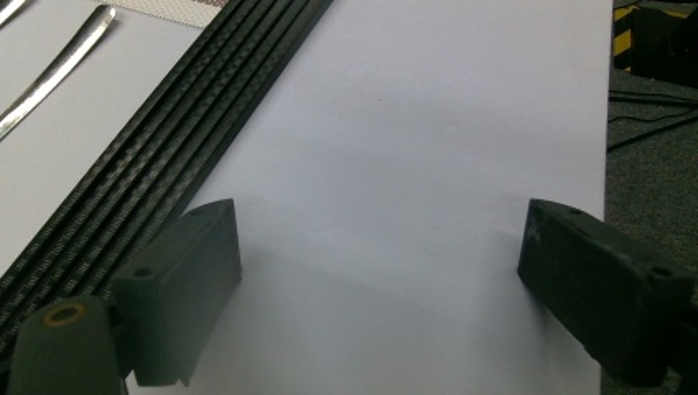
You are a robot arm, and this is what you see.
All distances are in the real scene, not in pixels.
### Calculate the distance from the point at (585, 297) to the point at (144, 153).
12.6 cm

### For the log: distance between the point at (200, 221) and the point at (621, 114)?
112.4 cm

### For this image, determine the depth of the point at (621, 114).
90.6 cm

